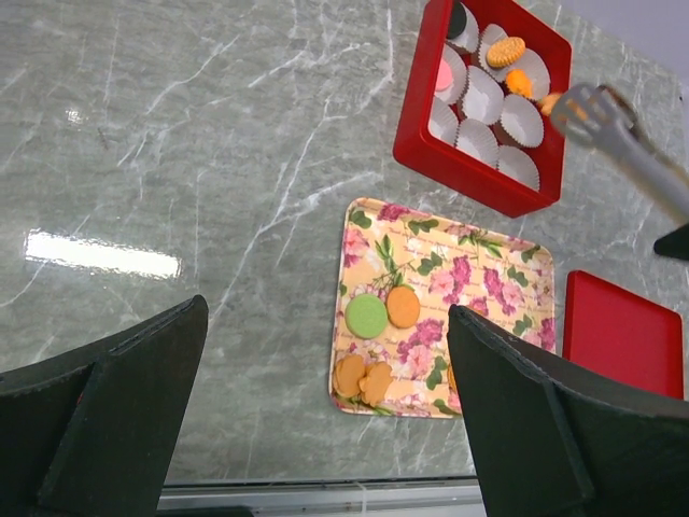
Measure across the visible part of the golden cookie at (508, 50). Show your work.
True size ≈ 5.1 cm
Opposite edges: (487, 60), (525, 44)
Size in pixels = √((525 − 487)² + (60 − 44)²) = 41 px
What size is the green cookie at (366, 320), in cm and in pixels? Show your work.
True size ≈ 4.4 cm
Opposite edges: (366, 294), (366, 338)
Size in pixels = 338 − 294 = 44 px
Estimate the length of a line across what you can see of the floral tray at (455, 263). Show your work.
True size ≈ 21.5 cm
Opposite edges: (436, 417), (455, 222)
Size in pixels = √((455 − 436)² + (417 − 222)²) = 196 px
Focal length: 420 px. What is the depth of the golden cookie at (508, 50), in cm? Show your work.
Depth = focal length × true size / size in pixels = 420 × 5.1 / 41 = 52.2 cm
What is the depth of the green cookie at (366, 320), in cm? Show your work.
Depth = focal length × true size / size in pixels = 420 × 4.4 / 44 = 42.0 cm
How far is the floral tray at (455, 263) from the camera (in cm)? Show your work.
Depth = focal length × true size / size in pixels = 420 × 21.5 / 196 = 46.1 cm
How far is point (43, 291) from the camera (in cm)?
32.0
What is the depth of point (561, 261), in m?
0.57
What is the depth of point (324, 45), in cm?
47.0
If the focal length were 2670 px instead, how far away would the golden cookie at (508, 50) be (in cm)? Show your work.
Depth = focal length × true size / size in pixels = 2670 × 5.1 / 41 = 332.1 cm
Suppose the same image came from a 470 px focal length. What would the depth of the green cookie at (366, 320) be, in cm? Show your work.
Depth = focal length × true size / size in pixels = 470 × 4.4 / 44 = 47.0 cm
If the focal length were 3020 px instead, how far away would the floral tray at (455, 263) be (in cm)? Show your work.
Depth = focal length × true size / size in pixels = 3020 × 21.5 / 196 = 331.3 cm
